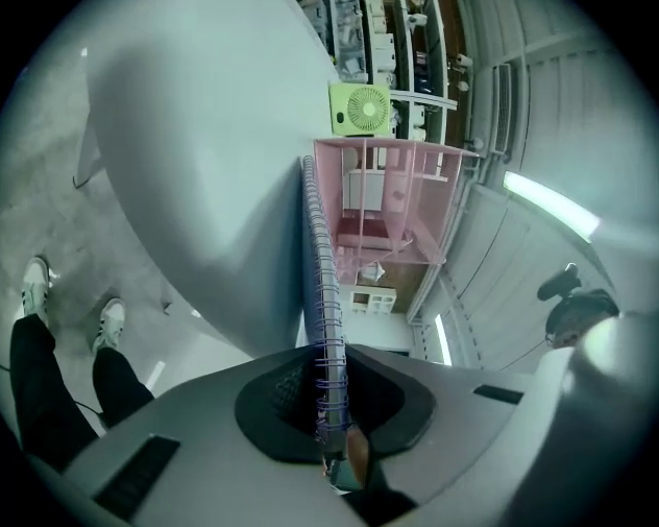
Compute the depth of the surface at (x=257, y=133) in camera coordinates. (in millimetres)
95 mm
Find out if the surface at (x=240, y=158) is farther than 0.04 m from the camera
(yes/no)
yes
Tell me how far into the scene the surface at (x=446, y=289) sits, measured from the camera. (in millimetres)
2659 mm
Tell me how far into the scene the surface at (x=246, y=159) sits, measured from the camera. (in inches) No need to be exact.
4 in
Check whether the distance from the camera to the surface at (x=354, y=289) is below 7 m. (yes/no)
yes
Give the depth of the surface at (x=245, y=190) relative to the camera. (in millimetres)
99 mm
